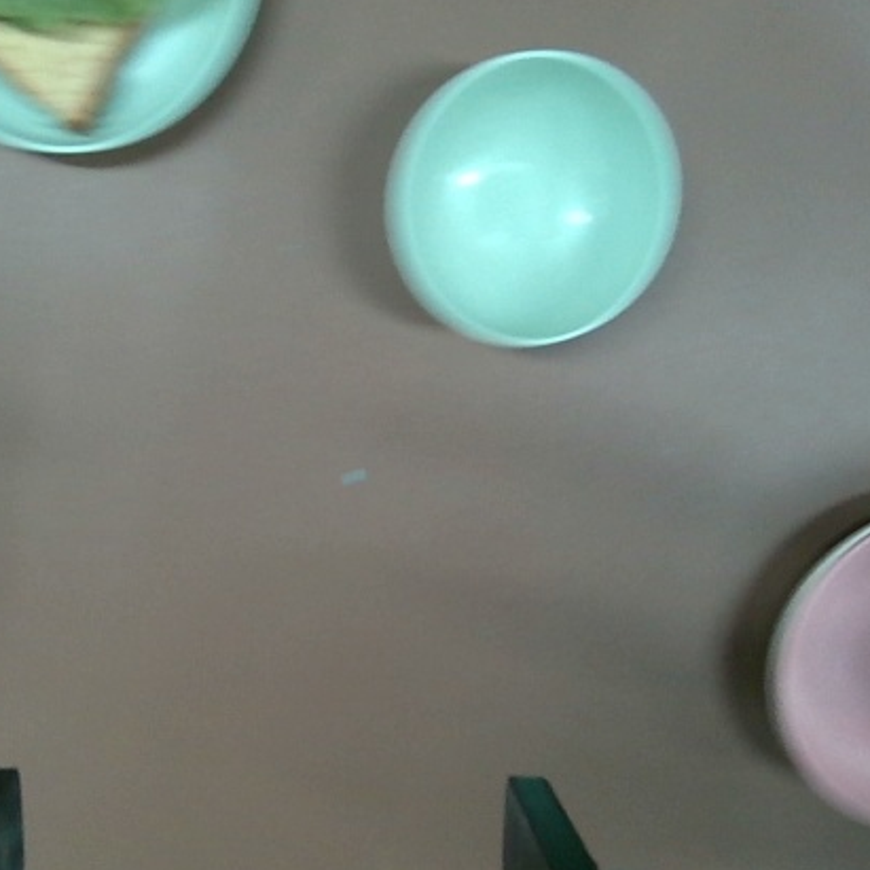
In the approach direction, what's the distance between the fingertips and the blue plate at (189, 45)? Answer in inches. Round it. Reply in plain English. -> Ignoring sideways offset, the blue plate at (189, 45) is ahead of the fingertips along the tool axis by 11 in.
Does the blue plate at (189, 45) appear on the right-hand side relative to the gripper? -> No.
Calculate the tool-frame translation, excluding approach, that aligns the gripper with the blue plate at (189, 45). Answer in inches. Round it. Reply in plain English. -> Aligning the claw with the blue plate at (189, 45) in the gripper's frame takes 2 in to the left and 11 in up.
